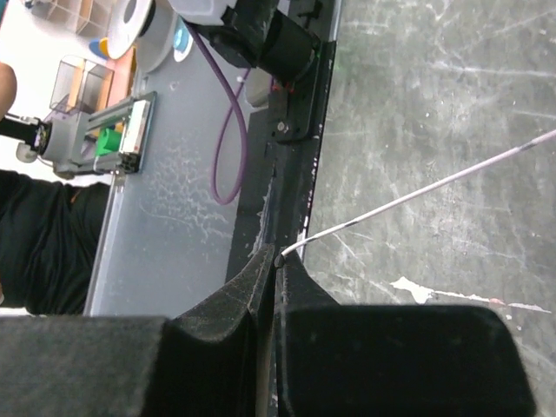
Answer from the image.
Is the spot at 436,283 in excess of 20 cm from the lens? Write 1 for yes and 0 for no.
1

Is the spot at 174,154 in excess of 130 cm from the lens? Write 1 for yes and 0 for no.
0

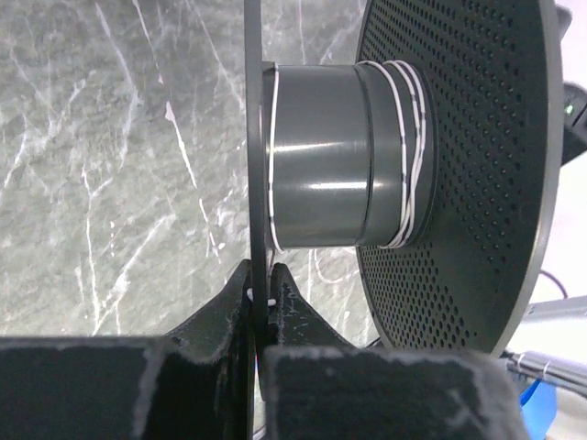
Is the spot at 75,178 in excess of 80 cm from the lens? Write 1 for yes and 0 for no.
0

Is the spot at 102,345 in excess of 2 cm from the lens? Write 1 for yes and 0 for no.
1

